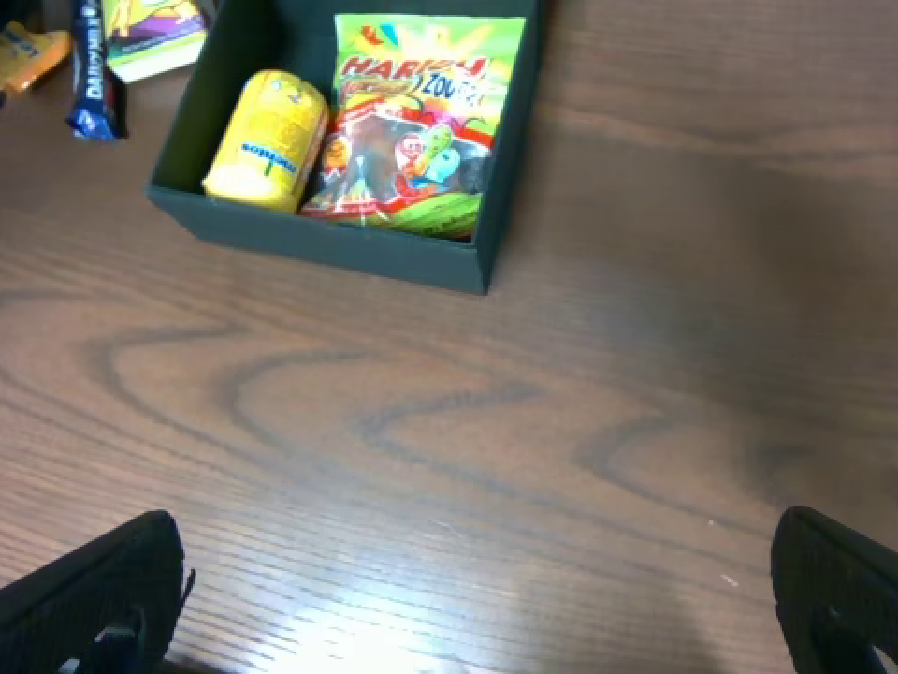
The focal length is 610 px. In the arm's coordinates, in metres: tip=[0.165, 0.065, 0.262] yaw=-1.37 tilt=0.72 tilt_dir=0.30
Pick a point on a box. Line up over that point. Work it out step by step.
Box: at (272, 34)
Where the gripper would land: (507, 526)
Gap right in the picture ≈ -0.165 m
Gap up in the picture ≈ 0.336 m
Picture right, in the arm's axes = (cos(yaw), sin(yaw)) = (cos(-1.37), sin(-1.37)) = (0.199, -0.980)
Picture up, in the arm's axes = (-sin(yaw), cos(yaw)) = (0.980, 0.199)
Move = gap right * picture right + gap up * picture up = -0.165 * (0.199, -0.980) + 0.336 * (0.980, 0.199) = (0.296, 0.229) m
Goal = tip + move = (0.165, 0.065) + (0.296, 0.229) = (0.461, 0.294) m
Distance to move = sqrt(0.296^2 + 0.229^2) = 0.374 m
Lined up before moving (within 0.02 m)? 0.374 >= 0.02, so no
